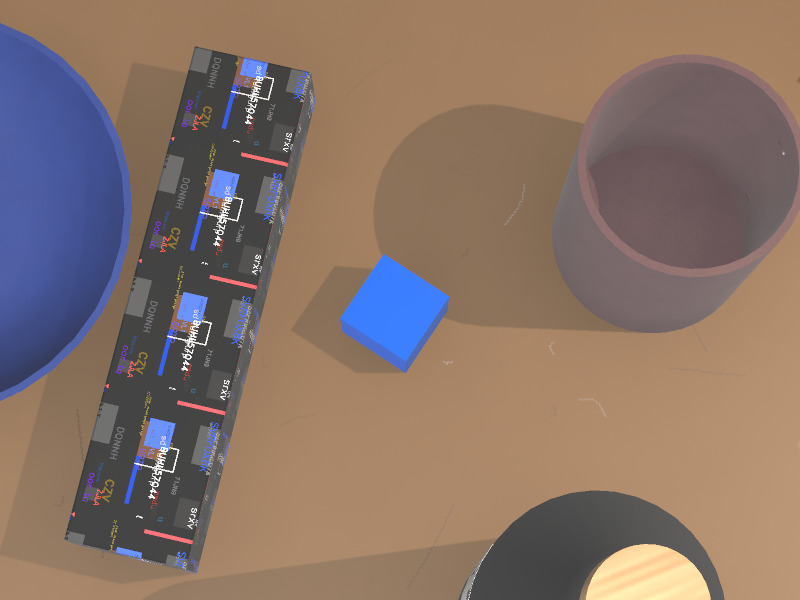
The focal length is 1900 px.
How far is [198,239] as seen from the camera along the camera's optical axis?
0.73m

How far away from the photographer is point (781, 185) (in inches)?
27.36

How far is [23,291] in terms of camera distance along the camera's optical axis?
768 millimetres

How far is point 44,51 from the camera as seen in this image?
29.58 inches

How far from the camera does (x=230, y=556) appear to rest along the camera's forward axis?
75.2cm

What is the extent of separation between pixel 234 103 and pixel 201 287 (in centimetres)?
7.4

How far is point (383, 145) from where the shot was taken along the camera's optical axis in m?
0.78

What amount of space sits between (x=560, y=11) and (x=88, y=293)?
0.750ft

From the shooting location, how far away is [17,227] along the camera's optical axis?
30.44 inches

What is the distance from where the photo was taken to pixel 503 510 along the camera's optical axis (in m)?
0.76

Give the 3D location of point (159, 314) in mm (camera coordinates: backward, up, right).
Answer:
(-729, -6, -92)

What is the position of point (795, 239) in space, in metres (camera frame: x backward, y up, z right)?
(-0.776, 0.025, 0.162)

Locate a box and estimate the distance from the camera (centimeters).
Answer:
[193,311], 73.0 centimeters

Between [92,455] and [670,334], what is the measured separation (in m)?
0.24

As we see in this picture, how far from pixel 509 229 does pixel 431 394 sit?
0.07 m
